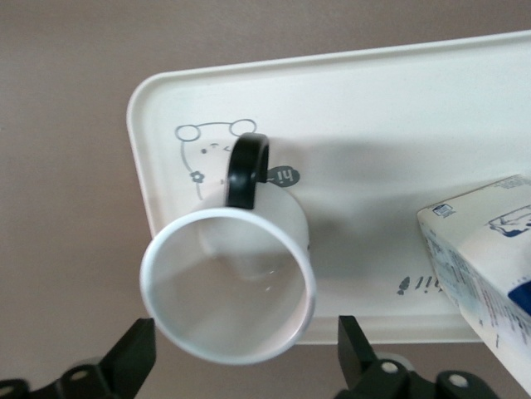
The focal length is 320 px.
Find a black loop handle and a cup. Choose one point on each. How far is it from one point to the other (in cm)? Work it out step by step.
Black loop handle: at (250, 157), depth ~ 16.7 cm
Cup: at (227, 280), depth ~ 25.0 cm
Difference across the image ~ 8.6 cm
Depth difference = 25.0 - 16.7 = 8.3 cm
Straight-line distance = sqrt(difference across the image**2 + depth difference**2) = sqrt(8.6**2 + 8.3**2) = 12.0 cm
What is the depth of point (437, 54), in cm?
20.2
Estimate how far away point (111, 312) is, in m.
0.293
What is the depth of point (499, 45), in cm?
19.7
